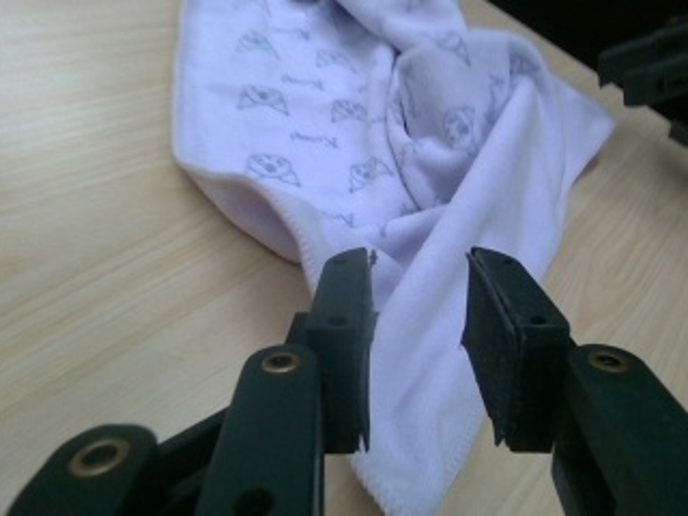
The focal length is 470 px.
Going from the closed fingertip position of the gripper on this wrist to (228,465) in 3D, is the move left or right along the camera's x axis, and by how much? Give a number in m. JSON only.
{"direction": "left", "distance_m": 0.030}

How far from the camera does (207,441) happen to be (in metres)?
0.067

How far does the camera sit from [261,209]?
0.642ft

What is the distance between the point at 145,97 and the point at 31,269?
11.5 centimetres

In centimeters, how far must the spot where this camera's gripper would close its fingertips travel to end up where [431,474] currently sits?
7.2

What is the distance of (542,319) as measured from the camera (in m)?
0.074

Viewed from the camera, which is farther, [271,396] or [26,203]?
[26,203]

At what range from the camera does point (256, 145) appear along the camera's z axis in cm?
24.1

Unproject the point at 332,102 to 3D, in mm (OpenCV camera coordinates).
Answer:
(-7, -92, 277)

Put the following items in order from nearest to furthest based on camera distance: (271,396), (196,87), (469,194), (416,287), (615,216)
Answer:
1. (271,396)
2. (416,287)
3. (469,194)
4. (196,87)
5. (615,216)

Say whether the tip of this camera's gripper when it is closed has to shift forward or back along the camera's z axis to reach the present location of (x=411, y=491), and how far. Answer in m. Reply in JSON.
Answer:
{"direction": "forward", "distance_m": 0.023}

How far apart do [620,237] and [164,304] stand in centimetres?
27.1

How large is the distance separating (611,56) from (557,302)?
188 millimetres

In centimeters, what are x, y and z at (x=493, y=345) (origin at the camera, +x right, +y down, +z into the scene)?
(2.7, 1.6, 8.4)

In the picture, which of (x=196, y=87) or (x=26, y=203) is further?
(x=196, y=87)

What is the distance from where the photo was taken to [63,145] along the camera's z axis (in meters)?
0.215

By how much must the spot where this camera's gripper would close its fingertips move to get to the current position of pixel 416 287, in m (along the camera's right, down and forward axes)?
(0.010, 0.003, 0.063)

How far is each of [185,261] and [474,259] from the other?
5.16 inches

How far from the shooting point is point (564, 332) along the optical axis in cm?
7.2

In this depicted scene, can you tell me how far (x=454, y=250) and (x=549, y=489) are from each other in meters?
0.098

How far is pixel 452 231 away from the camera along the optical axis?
0.621 feet

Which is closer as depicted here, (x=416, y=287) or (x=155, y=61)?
(x=416, y=287)

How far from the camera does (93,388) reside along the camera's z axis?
0.510 feet

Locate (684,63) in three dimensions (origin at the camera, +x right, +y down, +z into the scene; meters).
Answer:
(0.205, -0.117, 0.266)

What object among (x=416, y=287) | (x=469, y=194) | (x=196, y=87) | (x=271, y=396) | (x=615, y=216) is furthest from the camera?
(x=615, y=216)

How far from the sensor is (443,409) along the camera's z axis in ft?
0.548

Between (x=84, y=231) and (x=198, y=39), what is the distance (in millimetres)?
151
